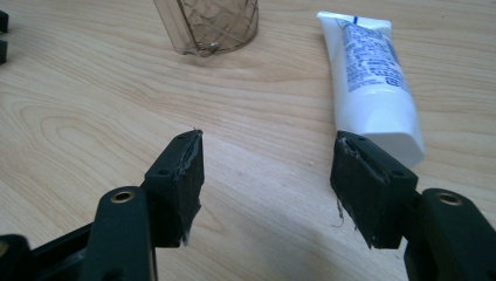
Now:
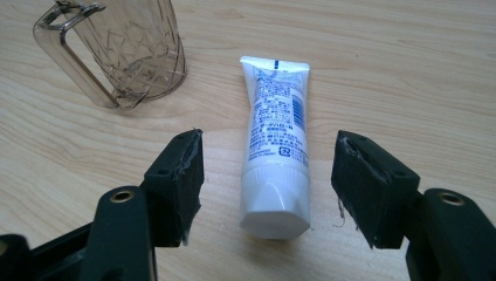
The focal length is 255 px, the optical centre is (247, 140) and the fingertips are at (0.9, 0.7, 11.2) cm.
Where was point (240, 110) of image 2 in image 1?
[317, 64]
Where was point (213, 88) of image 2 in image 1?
[286, 44]
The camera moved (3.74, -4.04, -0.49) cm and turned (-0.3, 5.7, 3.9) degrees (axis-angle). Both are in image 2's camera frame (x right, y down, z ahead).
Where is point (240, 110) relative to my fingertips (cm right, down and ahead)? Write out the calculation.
Same point in image 1: (317, 64)
Lens distortion: small
With the camera's turn undone = (317, 64) rotated by (0.3, -5.7, -3.9) degrees = (285, 60)
Parallax in y = 60 − 110 = -50 px
Pixels from centre = 60 − 140 = -80 px
Depth = (focal length × move down − pixels from centre × move ahead) ÷ parallax = (255 × (-4.04) − (-80) × (-0.49)) ÷ (-50) = (-1030.2 − 39.2) ÷ (-50) = -1069.4 ÷ (-50) = 21.4 cm
Right of the camera = (x − centre x) × depth ÷ focal length = (240 − 247) × 21.4 ÷ 255 = -0.6 cm
Down from the camera = (y − centre y) × depth ÷ focal length = (110 − 140) × 21.4 ÷ 255 = -2.5 cm
From the fingertips = (right, down, depth) − fingertips = (-0.6, -2.5, 21.4) − (0.9, 0.7, 11.2) = (-1.5, -3.2, 10.2) cm
Between the fingers? no
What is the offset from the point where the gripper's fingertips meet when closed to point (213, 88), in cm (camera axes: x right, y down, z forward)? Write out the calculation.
Same point in image 1: (286, 44)
Lens distortion: small
With the camera's turn undone = (286, 44) rotated by (0.3, -5.7, -3.9) degrees = (254, 42)
Parallax in y = 42 − 88 = -46 px
Pixels from centre = 42 − 140 = -98 px
Depth = (focal length × move down − pixels from centre × move ahead) ÷ parallax = (255 × (-4.04) − (-98) × (-0.49)) ÷ (-46) = (-1030.2 − 48.02) ÷ (-46) = -1078.22 ÷ (-46) = 23.4 cm
Right of the camera = (x − centre x) × depth ÷ focal length = (213 − 247) × 23.4 ÷ 255 = -3.1 cm
Down from the camera = (y − centre y) × depth ÷ focal length = (88 − 140) × 23.4 ÷ 255 = -4.8 cm
From the fingertips = (right, down, depth) − fingertips = (-3.1, -4.8, 23.4) − (0.9, 0.7, 11.2) = (-4.0, -5.5, 12.2) cm
Between the fingers? no
